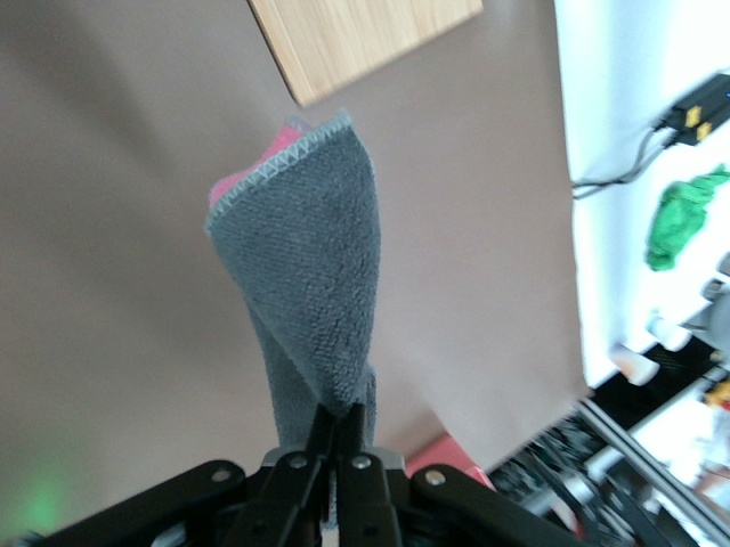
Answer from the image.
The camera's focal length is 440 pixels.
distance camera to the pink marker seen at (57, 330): Can't see any pink marker.
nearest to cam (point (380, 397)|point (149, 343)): Point (149, 343).
